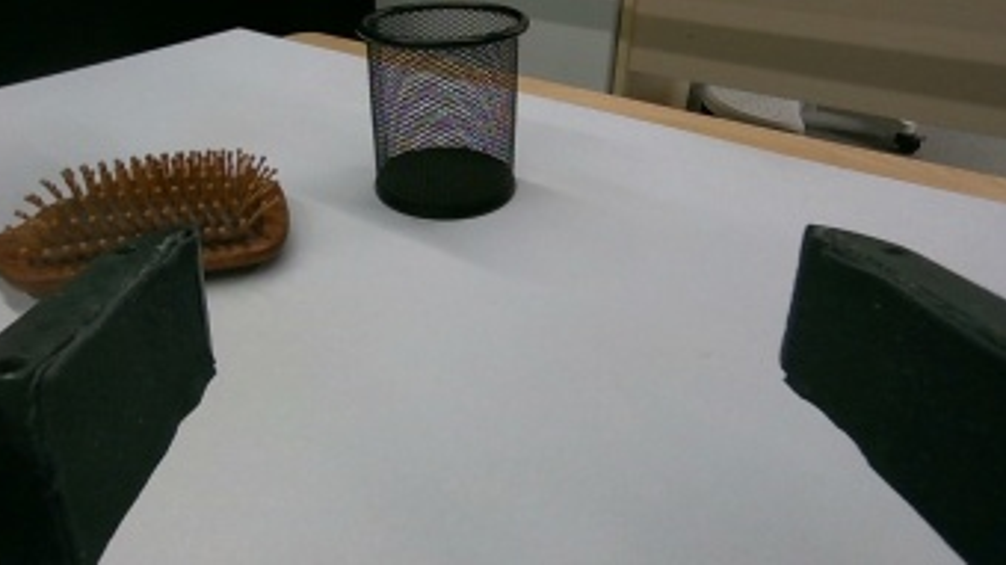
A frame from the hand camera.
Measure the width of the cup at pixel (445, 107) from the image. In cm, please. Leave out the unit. 7.7
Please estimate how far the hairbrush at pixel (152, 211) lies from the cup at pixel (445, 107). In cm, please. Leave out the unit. 15.5
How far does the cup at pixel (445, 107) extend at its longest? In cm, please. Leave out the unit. 12.6
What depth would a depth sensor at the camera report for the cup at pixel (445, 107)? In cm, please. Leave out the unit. 32.1
